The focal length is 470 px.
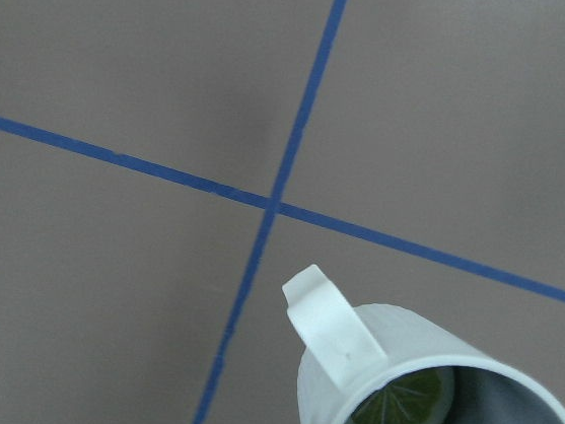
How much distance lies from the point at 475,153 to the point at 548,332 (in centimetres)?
17.8

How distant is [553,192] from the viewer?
410mm

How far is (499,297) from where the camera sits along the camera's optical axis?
0.42m

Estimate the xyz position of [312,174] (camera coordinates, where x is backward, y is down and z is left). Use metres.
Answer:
(-0.392, -0.031, -0.025)

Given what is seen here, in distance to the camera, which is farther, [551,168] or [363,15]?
[551,168]

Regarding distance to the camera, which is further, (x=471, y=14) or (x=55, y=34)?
(x=471, y=14)

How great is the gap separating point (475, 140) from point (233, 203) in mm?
210

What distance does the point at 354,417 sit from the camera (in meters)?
0.23

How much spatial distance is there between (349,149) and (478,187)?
0.12 m

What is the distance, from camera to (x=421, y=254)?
1.338ft

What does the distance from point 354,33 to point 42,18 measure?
0.24 metres

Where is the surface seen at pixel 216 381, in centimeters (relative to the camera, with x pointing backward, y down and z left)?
(-40.7, 14.7, 5.7)

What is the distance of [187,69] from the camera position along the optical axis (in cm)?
37.3

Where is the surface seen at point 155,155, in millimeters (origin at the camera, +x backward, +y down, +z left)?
(-379, -45, 102)

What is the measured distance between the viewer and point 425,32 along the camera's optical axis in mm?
384

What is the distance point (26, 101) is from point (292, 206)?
0.23 metres

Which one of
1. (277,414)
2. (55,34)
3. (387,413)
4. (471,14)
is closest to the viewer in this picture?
(387,413)

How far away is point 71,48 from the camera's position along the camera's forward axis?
36.4cm

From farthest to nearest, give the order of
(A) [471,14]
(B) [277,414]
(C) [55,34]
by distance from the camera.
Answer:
(B) [277,414] → (A) [471,14] → (C) [55,34]

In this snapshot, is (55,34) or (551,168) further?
(551,168)

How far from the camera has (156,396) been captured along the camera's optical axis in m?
0.40

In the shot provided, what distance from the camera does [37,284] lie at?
0.38 meters

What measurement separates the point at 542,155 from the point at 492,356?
18.3 centimetres
